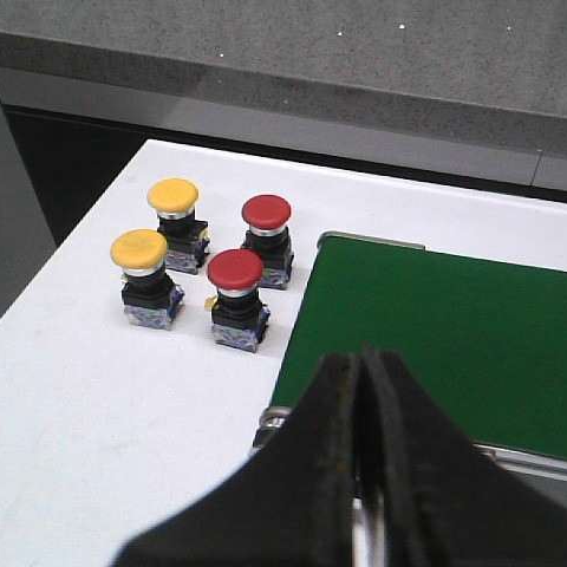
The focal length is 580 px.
To grasp the red button at 267,212, what opening width is needed in cm? Number only.
3.7
How wide should I open the fingers to get around the yellow button at 138,248 in cm? Number only.
3.7
